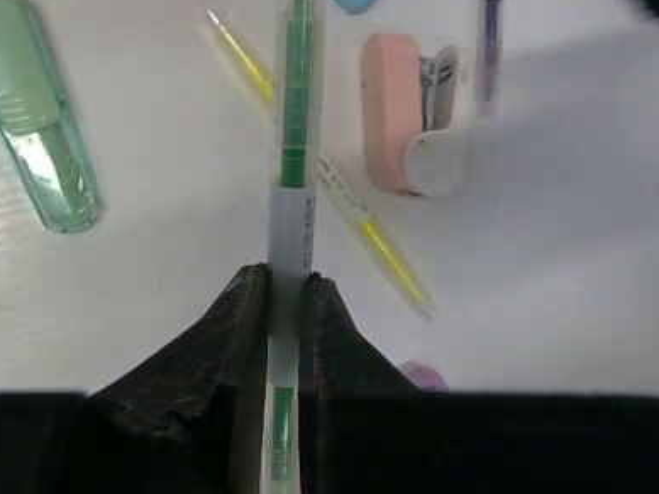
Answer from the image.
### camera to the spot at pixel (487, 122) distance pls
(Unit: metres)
0.296 m

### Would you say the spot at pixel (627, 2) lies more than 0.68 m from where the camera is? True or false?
false

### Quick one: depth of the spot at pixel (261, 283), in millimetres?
134 mm

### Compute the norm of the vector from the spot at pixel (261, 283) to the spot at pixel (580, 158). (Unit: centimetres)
23.0 cm

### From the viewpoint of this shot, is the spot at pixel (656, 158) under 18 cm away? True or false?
false

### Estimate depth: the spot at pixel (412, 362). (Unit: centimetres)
28.4 cm

